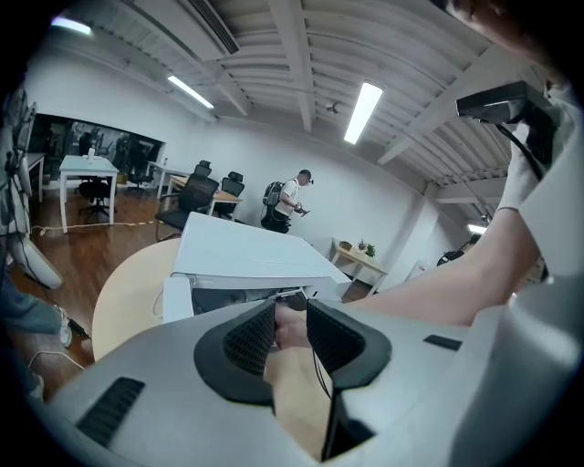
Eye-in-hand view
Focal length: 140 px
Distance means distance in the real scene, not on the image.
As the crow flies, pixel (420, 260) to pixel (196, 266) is 3.67 m.
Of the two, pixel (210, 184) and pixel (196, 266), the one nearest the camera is pixel (196, 266).
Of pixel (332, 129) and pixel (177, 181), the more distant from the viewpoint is pixel (332, 129).
